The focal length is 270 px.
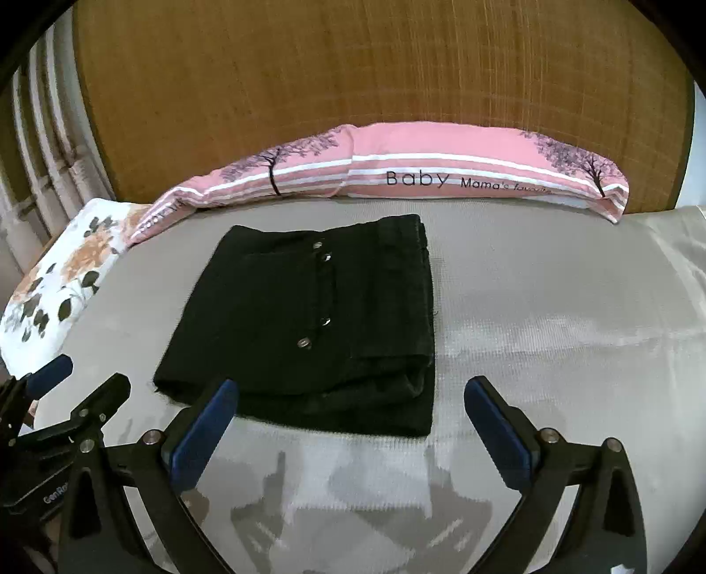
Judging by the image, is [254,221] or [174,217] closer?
[254,221]

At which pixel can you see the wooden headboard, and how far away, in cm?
[353, 75], 41.6 cm

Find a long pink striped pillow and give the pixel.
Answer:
(397, 177)

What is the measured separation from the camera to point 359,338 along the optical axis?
8.09 inches

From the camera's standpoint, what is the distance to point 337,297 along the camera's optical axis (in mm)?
242

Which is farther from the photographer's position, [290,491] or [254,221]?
[254,221]

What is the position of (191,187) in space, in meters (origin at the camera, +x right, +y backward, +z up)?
(-0.332, -0.468, 0.232)

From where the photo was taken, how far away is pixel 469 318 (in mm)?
245

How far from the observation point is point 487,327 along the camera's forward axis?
234 millimetres

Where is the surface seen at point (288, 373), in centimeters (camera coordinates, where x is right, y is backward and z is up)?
(-4.8, -20.3, -5.9)

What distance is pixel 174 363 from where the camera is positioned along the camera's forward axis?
21.7cm

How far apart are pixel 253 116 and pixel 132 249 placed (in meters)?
0.433

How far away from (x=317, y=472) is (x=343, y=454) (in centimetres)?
2.5

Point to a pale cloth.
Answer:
(675, 230)

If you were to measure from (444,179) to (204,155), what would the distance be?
24.90 inches

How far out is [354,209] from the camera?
410 millimetres

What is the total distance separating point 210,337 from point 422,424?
0.206 metres

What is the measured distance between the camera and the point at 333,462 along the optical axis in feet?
0.596

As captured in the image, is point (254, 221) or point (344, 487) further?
point (254, 221)

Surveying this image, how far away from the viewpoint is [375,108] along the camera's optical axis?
0.467 metres
